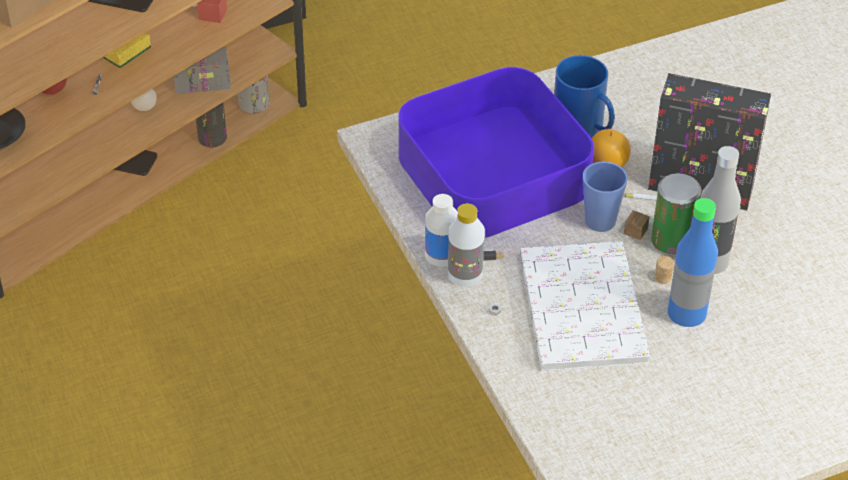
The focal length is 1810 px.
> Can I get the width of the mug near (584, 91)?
The mug near (584, 91) measures 0.08 m across.
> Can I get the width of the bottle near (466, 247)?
The bottle near (466, 247) measures 0.05 m across.
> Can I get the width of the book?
The book measures 0.17 m across.
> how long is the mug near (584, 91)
Along its longest axis, the mug near (584, 91) measures 0.13 m.
